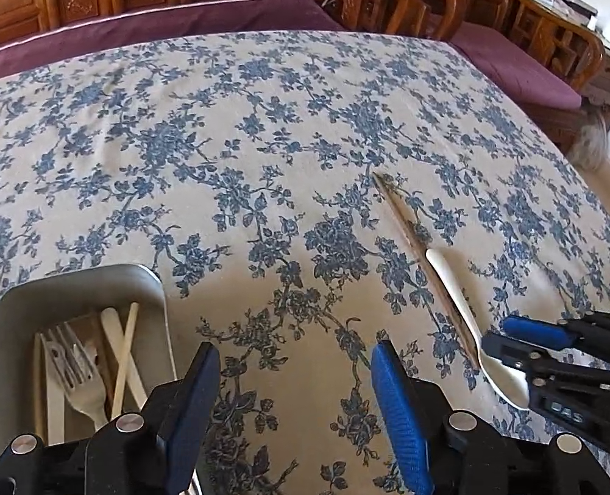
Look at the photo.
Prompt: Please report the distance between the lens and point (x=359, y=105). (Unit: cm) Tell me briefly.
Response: It's about 44.1 centimetres away.

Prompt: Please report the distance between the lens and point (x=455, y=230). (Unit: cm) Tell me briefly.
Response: It's about 33.4 centimetres away.

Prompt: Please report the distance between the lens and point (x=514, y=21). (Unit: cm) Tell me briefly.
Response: It's about 116.3 centimetres away.

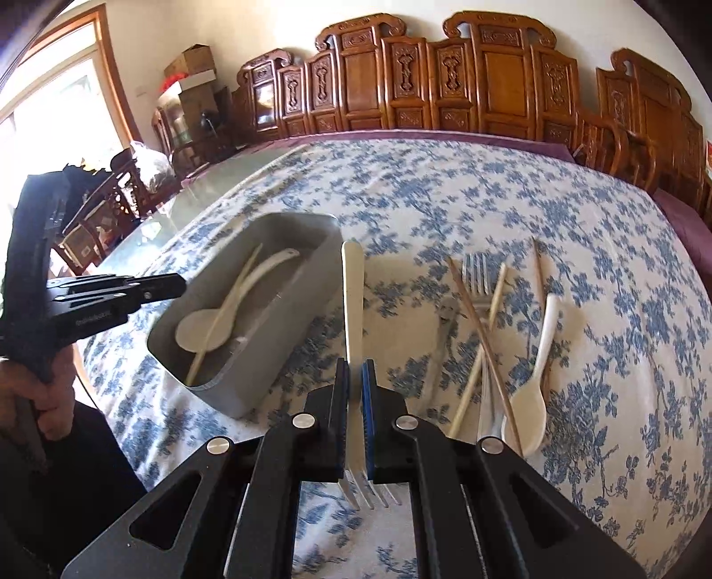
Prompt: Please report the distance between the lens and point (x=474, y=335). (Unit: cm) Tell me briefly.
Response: It's about 20.7 centimetres away.

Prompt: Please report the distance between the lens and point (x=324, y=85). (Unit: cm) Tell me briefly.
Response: It's about 115.6 centimetres away.

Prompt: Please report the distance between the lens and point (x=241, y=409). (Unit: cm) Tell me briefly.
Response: It's about 18.6 centimetres away.

